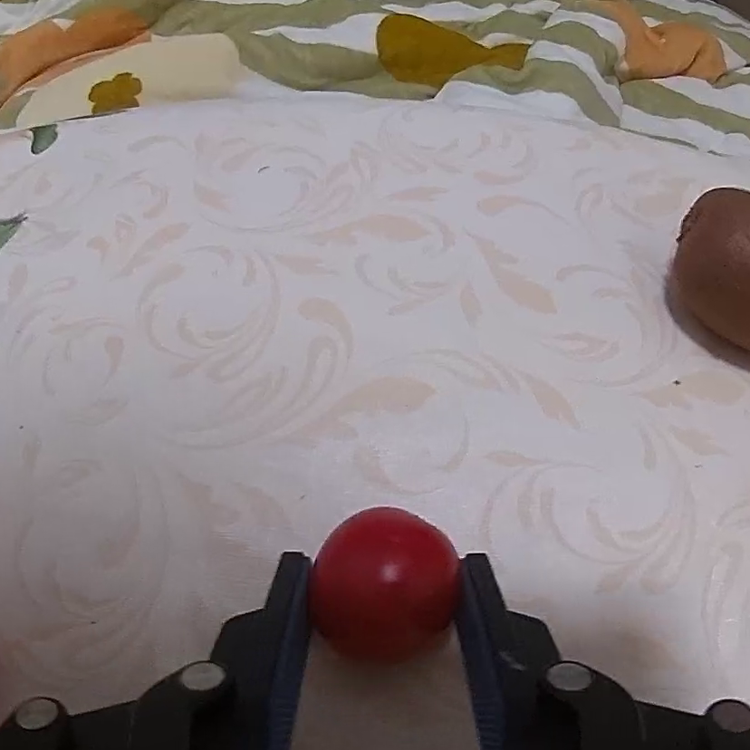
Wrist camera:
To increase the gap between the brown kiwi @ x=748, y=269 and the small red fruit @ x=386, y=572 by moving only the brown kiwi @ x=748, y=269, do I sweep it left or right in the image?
Right

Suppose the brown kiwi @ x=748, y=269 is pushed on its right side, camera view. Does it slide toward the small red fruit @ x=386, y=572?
Yes

